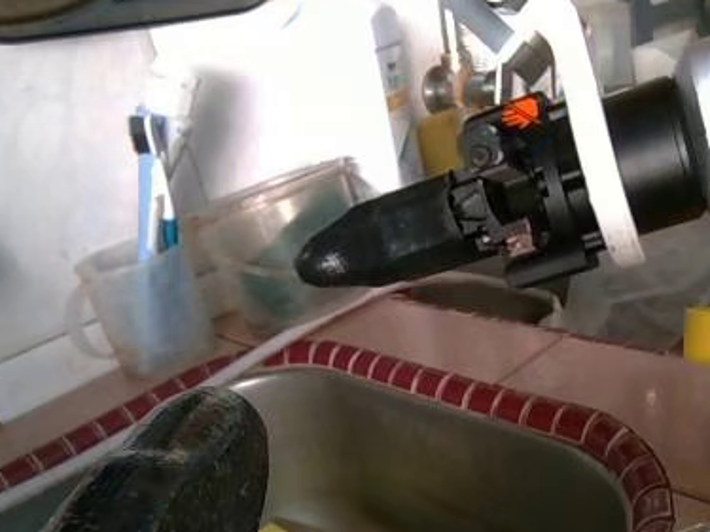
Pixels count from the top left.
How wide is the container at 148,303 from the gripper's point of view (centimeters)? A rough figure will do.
Approximately 10 centimeters

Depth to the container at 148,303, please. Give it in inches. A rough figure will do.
Approximately 19 inches

